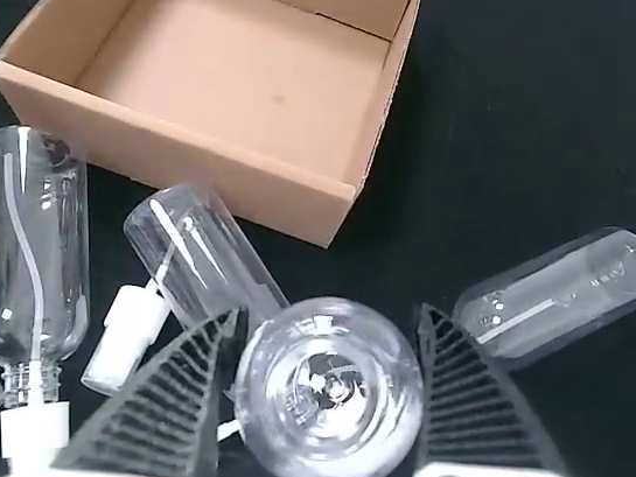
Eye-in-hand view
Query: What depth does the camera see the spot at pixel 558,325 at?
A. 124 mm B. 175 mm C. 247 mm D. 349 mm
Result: C.
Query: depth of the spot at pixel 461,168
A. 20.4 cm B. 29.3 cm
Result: B.
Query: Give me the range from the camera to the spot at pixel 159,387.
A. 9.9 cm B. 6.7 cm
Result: A.
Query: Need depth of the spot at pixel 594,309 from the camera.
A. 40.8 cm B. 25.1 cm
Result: B.
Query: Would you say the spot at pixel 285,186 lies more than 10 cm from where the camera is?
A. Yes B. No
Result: A.
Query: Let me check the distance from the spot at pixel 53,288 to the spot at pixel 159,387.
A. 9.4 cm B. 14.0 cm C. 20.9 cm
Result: B.
